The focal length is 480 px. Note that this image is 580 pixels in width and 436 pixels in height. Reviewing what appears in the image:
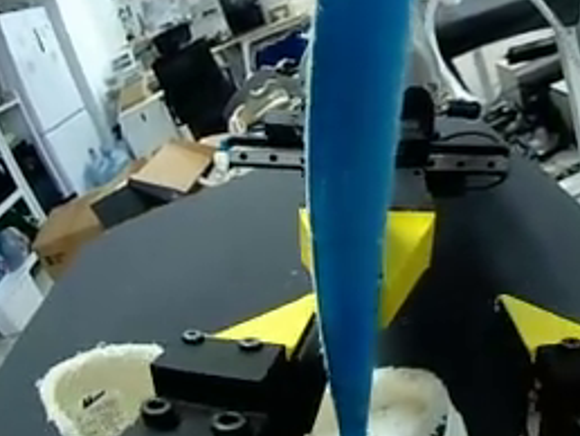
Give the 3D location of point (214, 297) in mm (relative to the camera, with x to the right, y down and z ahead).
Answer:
(-76, 79, 461)

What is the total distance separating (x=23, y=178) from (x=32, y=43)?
127.3cm

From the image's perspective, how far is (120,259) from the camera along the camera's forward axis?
0.663 metres

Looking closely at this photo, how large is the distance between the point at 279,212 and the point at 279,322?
458mm

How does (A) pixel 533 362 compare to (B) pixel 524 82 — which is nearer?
(A) pixel 533 362

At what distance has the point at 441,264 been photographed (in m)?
0.351

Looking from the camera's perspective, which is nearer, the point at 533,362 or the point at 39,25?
the point at 533,362

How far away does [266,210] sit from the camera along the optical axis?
58.8 centimetres

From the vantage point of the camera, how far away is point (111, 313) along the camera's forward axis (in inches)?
20.87

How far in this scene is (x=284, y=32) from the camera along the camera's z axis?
4.093 metres

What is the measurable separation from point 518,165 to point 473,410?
266 millimetres

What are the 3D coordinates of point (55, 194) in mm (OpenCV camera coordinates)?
(-2070, -108, 3797)

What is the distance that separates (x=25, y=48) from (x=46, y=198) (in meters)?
1.303

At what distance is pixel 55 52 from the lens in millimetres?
4042

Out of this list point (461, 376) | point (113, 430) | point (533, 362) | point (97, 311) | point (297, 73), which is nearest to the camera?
point (533, 362)

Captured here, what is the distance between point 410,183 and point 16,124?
4172mm

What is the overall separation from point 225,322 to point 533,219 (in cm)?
27.6

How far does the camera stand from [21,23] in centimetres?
355.4

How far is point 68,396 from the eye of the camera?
0.181 metres

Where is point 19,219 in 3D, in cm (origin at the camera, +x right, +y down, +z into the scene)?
(-212.4, 11.1, 327.0)

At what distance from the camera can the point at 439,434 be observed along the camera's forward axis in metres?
0.190

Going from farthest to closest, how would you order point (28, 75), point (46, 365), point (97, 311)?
point (28, 75), point (97, 311), point (46, 365)

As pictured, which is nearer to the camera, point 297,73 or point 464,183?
point 464,183
